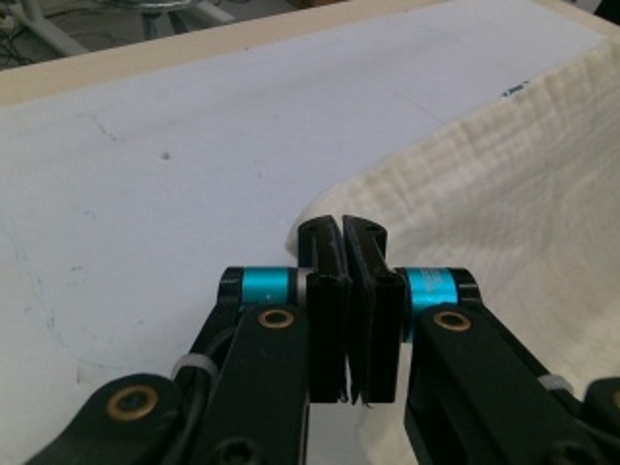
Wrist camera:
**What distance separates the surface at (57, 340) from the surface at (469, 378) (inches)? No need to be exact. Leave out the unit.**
7

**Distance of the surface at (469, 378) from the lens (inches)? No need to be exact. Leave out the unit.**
2

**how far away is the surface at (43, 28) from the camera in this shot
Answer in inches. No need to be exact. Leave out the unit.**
59

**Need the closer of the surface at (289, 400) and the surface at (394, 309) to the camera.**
surface at (289, 400)

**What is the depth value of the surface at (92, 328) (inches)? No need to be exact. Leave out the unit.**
7

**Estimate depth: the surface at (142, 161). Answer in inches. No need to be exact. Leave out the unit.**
10

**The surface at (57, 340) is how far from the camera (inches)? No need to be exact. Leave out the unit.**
7

